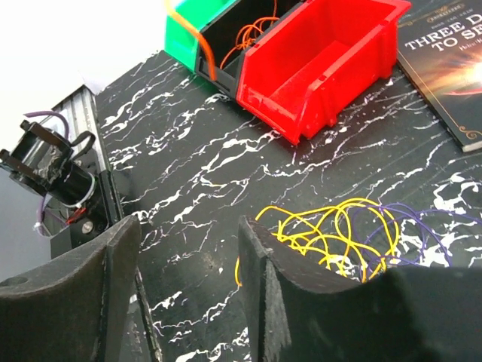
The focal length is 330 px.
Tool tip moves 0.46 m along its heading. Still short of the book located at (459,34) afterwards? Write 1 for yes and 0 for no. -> 0
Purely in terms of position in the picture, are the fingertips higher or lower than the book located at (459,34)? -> lower
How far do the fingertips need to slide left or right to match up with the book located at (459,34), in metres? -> 0.307 m right
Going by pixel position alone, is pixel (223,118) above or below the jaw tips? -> above
